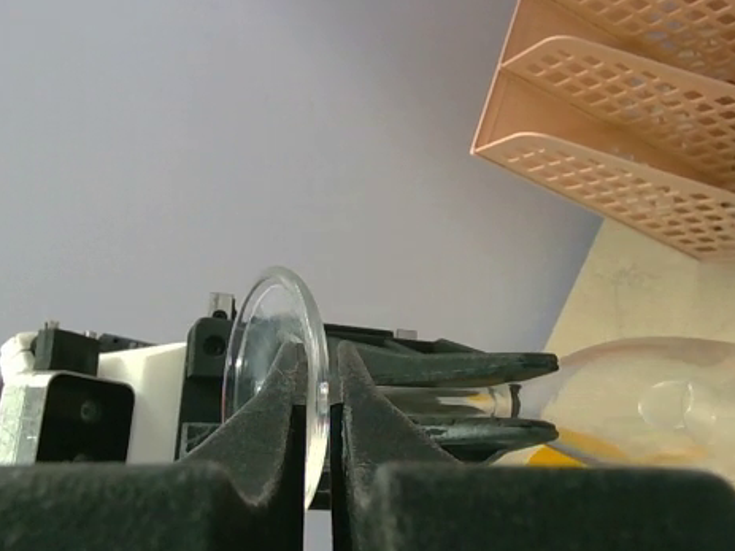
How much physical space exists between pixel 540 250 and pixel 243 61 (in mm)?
433

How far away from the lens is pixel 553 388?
188 mm

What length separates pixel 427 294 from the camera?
788 millimetres

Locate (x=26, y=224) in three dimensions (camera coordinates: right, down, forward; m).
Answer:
(-0.368, -0.055, 0.646)

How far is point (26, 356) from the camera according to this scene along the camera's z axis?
8.36 inches

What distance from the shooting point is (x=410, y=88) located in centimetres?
72.9

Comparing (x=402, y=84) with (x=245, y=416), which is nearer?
(x=245, y=416)

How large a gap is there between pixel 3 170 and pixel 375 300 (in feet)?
1.443

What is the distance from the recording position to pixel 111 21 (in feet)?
2.071

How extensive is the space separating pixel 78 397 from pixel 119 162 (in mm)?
512

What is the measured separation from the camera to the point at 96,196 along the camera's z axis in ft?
2.165

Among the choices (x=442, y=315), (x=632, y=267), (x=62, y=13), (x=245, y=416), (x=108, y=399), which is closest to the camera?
(x=245, y=416)

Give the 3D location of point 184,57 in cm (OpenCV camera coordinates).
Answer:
(-19.6, -23.3, 65.7)

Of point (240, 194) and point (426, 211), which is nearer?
point (240, 194)

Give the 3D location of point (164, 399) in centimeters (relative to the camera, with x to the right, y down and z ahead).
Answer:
(-7.7, 4.7, 23.0)

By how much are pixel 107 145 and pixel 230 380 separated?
52.8cm

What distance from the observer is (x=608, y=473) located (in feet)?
0.117

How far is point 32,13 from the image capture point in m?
0.609

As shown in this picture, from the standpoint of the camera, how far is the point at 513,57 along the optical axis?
0.537m

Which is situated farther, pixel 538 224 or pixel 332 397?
pixel 538 224

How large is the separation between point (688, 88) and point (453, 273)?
0.353 m

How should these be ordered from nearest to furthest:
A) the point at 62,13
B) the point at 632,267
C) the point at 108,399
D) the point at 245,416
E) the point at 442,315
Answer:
1. the point at 245,416
2. the point at 108,399
3. the point at 62,13
4. the point at 632,267
5. the point at 442,315

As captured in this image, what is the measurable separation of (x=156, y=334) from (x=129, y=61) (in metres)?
0.301
